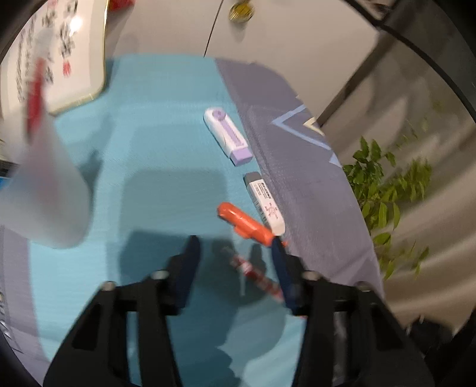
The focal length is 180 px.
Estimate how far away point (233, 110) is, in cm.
22.1
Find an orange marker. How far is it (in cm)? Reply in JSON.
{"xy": [244, 220], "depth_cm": 14.4}
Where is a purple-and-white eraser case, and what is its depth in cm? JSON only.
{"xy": [227, 135], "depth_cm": 17.8}
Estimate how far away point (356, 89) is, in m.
0.551
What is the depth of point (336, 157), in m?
0.254
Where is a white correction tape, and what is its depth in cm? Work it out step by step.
Position in the image: (264, 202)
Edges: (250, 172), (280, 235)
Apparent span = √((280 - 250)² + (235 - 172)²) = 70 px
Real span ≈ 6.5 cm
Depth = focal length · real span / apparent span = 180 · 6.5 / 70 = 16.7 cm
